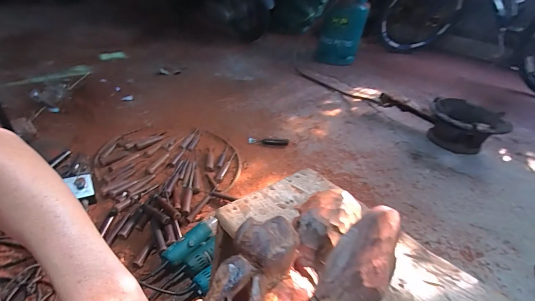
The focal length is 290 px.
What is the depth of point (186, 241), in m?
0.729
